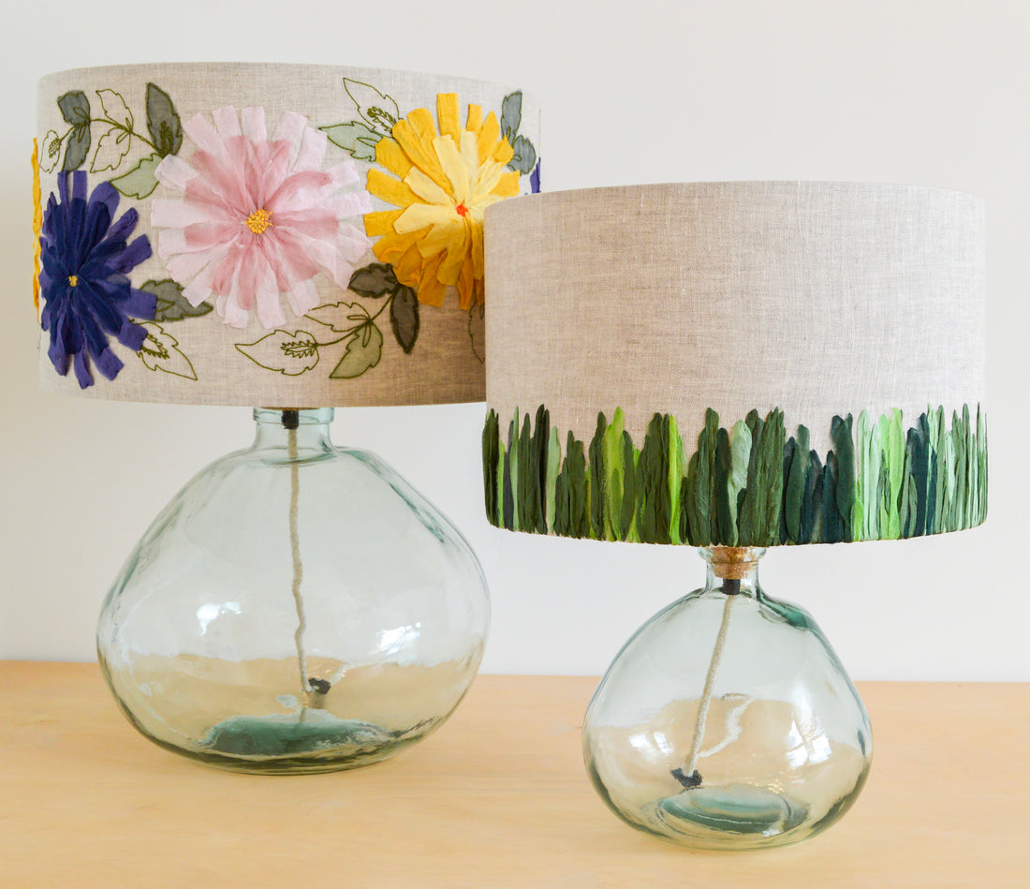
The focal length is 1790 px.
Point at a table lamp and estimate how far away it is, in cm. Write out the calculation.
Position in the image: (296, 332)
Endpoints: (259, 64), (301, 769)
Span in the image = sqrt((301 - 259)^2 + (769 - 64)^2) = 706 px
Real span ≈ 56.0 cm
Depth = focal length * real span / span in the image = 1790 * 56.0 / 706 = 142.0 cm
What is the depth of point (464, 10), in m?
1.796
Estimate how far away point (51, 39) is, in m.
1.836
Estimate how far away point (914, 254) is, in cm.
120.5
